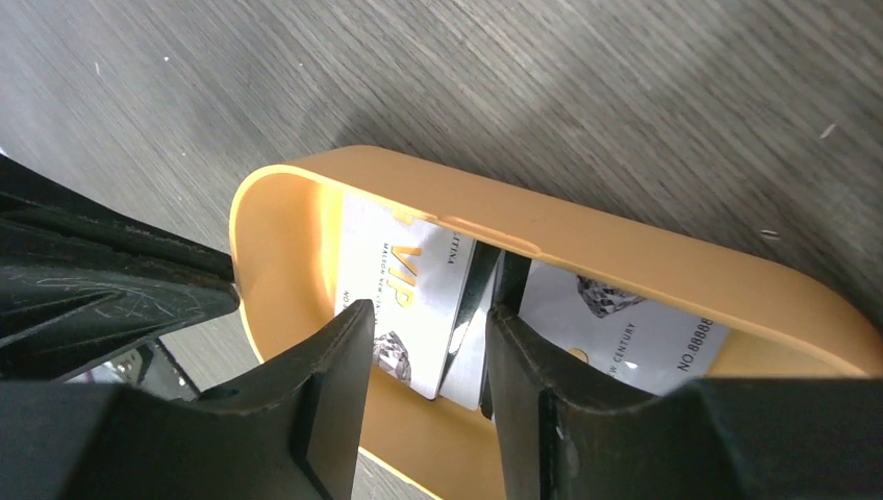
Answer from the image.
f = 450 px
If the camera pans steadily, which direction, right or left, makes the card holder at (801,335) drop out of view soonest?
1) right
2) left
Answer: 2) left
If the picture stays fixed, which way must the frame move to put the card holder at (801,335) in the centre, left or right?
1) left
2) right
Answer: 2) right
